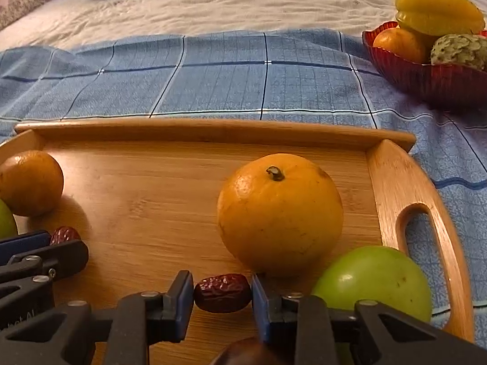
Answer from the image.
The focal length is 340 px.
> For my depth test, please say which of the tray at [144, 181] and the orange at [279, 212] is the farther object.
The tray
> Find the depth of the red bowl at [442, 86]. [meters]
0.277 m
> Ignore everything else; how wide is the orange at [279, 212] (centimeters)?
6.5 cm
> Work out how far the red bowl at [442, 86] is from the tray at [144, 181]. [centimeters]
30.3 cm
